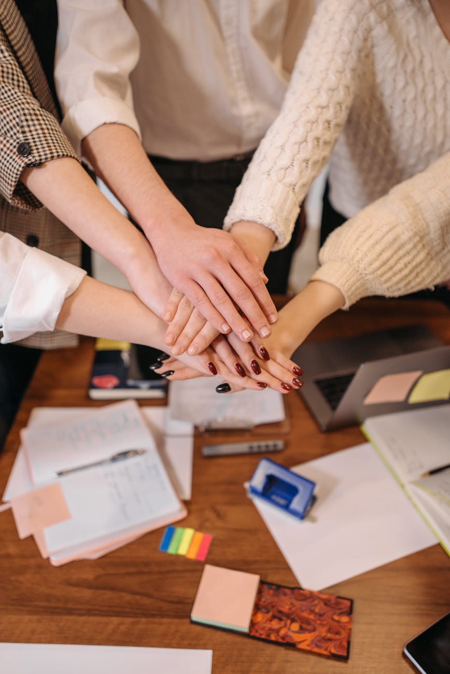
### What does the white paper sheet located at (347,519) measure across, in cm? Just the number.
18.0

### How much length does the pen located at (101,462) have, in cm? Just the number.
13.5

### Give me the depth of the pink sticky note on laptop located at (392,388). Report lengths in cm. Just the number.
99.6

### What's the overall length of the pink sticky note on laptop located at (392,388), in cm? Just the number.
9.2

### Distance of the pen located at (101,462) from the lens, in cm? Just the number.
97.8

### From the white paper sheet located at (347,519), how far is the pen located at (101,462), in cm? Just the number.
34.4

